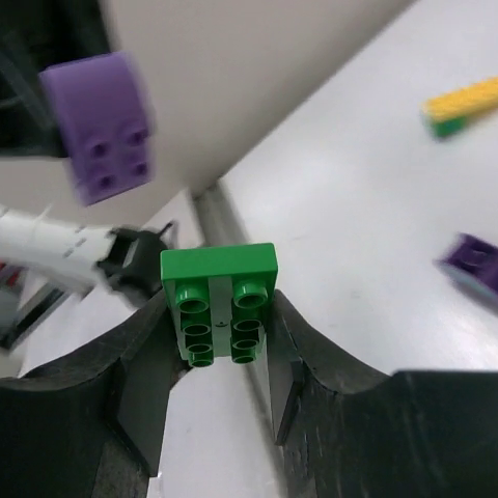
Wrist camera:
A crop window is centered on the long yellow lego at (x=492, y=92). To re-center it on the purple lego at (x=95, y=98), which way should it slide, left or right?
left
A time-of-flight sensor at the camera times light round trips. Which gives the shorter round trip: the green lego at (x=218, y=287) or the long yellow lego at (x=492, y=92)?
the green lego
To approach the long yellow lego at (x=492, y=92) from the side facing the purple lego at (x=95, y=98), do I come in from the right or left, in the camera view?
left
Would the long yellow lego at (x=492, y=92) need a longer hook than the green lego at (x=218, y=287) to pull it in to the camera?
yes
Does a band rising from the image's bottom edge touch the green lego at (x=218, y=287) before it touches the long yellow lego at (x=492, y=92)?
yes
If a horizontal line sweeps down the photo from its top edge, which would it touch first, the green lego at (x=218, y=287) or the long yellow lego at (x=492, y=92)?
the long yellow lego
